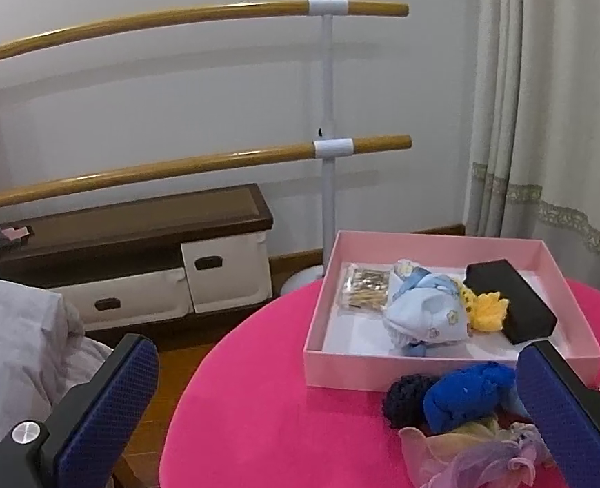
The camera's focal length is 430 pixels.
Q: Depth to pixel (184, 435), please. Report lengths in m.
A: 0.355 meters or so.
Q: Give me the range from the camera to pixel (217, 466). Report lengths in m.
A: About 0.326 meters.
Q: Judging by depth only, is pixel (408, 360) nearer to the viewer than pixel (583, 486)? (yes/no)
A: No
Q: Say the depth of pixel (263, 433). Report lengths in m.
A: That's 0.355 meters.
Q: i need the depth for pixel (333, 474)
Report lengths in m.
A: Somewhere near 0.311 meters.
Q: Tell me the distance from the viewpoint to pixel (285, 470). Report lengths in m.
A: The depth is 0.319 meters.
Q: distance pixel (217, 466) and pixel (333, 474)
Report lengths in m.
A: Roughly 0.094 meters.
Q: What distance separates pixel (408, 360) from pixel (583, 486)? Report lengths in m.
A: Best guess: 0.288 meters.
